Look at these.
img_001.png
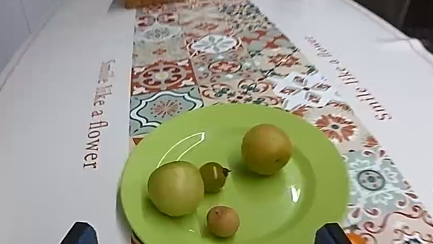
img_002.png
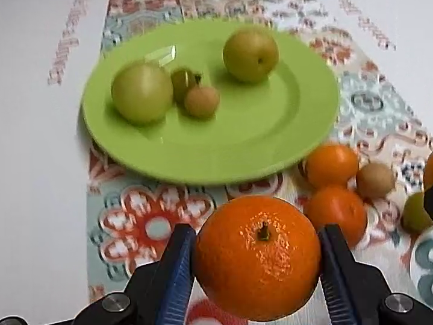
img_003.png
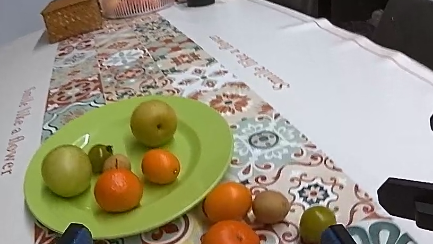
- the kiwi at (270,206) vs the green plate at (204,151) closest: The kiwi
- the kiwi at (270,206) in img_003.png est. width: 3.0 centimetres
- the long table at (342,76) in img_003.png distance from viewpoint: 44.3 centimetres
